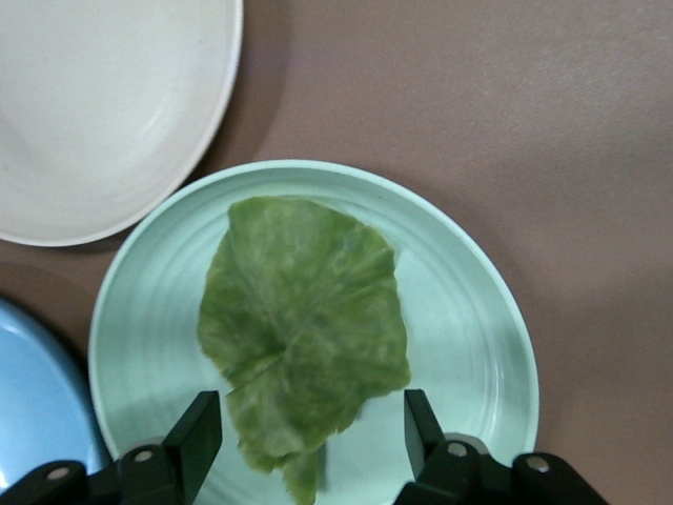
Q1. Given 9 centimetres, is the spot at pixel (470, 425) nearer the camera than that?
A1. No

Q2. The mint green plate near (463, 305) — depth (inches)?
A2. About 6.4 inches

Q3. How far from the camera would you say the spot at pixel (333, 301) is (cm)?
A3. About 16.1 centimetres

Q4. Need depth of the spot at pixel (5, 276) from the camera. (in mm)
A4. About 219 millimetres

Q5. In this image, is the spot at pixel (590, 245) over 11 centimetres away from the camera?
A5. Yes

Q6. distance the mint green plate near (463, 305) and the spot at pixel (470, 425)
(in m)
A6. About 0.052 metres

